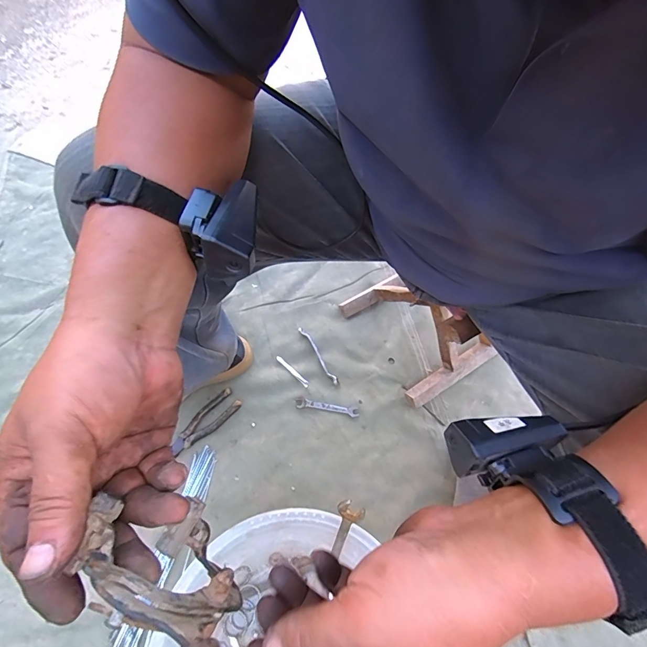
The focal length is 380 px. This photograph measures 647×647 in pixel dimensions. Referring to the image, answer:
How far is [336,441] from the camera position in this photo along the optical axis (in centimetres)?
69.0

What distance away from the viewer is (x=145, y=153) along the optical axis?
0.24 m

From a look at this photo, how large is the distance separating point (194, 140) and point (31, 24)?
5.078 feet

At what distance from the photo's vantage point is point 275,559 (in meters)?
0.59

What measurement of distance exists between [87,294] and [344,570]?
228mm

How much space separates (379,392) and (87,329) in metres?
0.60

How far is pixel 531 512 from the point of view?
19.2 cm

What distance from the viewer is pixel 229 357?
62.1 centimetres

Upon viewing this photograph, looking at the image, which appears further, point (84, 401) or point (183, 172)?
point (183, 172)

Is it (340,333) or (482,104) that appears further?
(340,333)

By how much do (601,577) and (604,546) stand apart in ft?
0.04

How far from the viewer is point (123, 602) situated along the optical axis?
0.16 metres

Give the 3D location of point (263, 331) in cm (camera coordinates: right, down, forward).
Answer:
(-12.1, 1.6, 77.4)

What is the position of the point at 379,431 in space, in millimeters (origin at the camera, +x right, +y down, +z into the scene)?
(103, 200, 702)

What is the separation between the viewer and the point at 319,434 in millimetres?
694

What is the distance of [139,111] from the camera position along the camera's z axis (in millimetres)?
240

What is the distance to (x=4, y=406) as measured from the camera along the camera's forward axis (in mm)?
683

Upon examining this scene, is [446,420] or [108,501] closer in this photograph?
[108,501]

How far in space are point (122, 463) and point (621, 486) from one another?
0.863 feet

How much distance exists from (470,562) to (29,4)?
1892 millimetres

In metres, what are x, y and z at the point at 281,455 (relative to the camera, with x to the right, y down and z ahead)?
(-0.075, 0.233, 0.670)

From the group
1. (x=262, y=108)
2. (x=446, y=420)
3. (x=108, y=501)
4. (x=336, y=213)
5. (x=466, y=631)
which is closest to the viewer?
(x=466, y=631)

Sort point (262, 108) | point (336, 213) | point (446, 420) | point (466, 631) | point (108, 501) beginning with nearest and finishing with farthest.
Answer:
point (466, 631) → point (108, 501) → point (262, 108) → point (336, 213) → point (446, 420)
